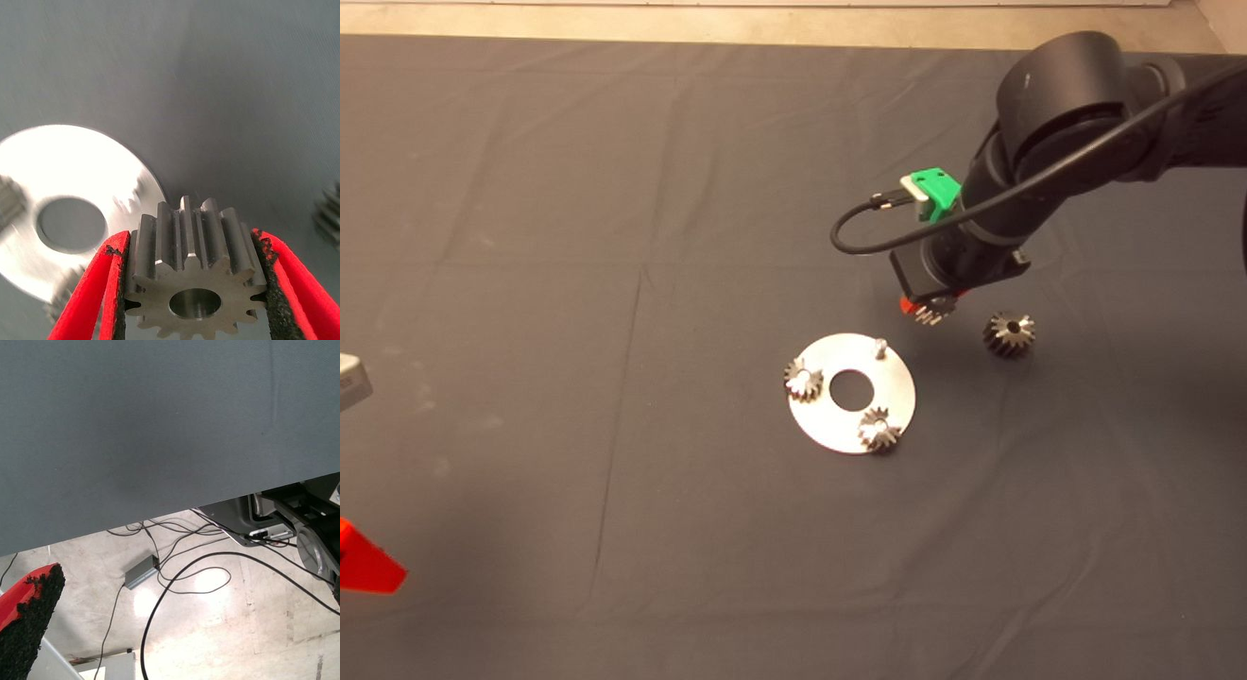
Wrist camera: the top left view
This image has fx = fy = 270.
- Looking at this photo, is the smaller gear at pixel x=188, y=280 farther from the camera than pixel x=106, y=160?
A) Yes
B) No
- B) No
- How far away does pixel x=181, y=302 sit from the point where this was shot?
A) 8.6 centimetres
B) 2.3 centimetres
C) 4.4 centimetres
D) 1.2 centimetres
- A) 8.6 centimetres
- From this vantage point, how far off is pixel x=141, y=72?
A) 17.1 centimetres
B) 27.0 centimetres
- A) 17.1 centimetres
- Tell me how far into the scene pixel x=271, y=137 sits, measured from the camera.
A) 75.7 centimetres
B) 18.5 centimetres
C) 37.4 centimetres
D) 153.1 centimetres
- B) 18.5 centimetres
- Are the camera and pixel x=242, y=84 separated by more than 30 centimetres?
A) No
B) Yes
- A) No
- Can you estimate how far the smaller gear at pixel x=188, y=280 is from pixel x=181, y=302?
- 1.7 centimetres
